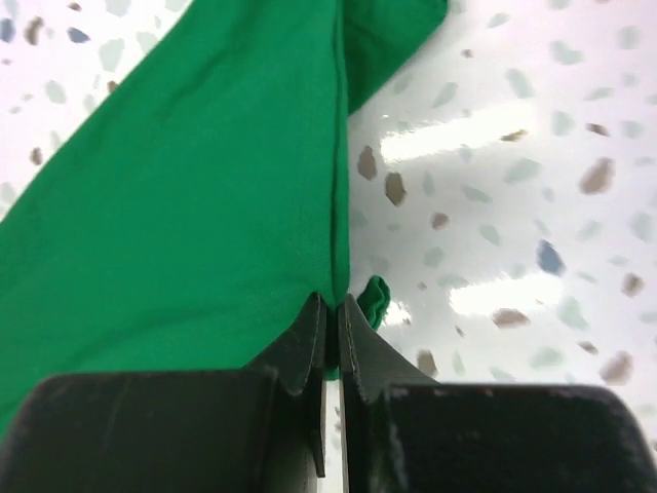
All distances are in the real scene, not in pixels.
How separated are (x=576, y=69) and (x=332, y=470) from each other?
1.003 feet

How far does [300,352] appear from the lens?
8.8cm

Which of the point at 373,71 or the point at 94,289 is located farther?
the point at 94,289

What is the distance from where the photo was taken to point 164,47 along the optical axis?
0.829 ft

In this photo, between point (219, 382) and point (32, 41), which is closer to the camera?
point (219, 382)

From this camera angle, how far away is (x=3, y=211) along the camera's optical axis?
30.8 cm

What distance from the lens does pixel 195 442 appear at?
0.03 m

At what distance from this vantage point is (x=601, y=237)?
0.24 m

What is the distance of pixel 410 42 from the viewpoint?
9.13 inches

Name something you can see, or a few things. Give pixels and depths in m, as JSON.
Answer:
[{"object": "green cloth", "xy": [205, 196], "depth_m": 0.258}]

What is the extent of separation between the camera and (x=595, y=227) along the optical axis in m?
0.23

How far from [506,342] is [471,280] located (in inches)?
1.82

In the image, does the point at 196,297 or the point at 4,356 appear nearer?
the point at 196,297

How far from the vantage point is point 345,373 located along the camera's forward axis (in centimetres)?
7.7

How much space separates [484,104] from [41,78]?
300 mm

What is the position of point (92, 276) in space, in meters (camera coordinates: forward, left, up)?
(0.281, 0.171, -0.017)

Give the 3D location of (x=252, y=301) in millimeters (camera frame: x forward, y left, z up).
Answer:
(263, 55, -32)

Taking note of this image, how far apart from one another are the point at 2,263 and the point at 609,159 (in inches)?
16.15
